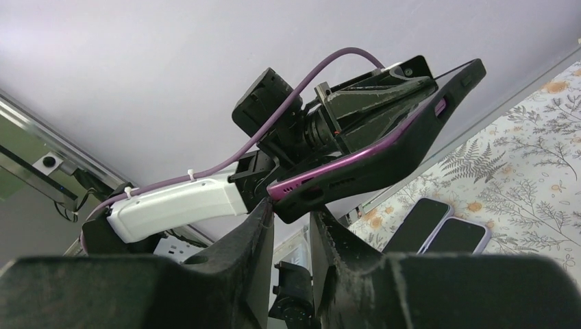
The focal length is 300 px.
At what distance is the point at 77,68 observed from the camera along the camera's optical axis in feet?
2.013

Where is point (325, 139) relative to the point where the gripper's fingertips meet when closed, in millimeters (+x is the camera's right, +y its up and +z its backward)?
(33, 47, -149)

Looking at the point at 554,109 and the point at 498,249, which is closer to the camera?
the point at 498,249

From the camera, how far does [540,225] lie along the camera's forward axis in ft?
1.294

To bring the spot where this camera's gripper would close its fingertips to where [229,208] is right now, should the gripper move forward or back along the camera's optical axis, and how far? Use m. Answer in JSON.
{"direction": "forward", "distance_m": 0.218}

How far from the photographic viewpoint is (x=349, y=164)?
124 millimetres

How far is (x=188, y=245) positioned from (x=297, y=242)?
14.95 inches

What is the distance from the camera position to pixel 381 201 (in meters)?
0.669

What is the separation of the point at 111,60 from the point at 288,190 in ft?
2.112

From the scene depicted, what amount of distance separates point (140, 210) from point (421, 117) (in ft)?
1.166

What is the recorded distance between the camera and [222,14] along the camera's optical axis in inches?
22.57

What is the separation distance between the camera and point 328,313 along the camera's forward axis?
0.085m

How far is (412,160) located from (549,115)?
1.802ft

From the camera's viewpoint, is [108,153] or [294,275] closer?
[294,275]

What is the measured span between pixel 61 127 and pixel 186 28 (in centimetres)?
37.9

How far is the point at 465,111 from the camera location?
2.201 feet

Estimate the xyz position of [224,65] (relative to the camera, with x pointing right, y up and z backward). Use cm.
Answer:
(-14.4, 21.4, -61.8)

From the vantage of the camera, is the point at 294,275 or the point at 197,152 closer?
the point at 294,275

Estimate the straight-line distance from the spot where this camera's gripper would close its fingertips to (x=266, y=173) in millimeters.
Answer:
195

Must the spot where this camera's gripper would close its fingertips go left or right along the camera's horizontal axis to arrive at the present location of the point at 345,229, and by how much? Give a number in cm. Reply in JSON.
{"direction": "right", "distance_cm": 1.8}

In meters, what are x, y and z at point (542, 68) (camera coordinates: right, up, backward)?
(0.525, 0.208, -0.616)

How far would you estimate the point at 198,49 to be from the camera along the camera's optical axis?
23.70 inches

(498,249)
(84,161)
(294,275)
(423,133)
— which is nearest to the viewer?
(423,133)

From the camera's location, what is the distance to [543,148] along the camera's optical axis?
0.465m

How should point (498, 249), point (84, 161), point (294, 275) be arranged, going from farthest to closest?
1. point (84, 161)
2. point (294, 275)
3. point (498, 249)

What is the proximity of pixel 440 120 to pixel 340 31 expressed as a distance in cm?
52.3

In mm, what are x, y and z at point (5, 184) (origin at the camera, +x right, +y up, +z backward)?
(-1713, -96, -1743)
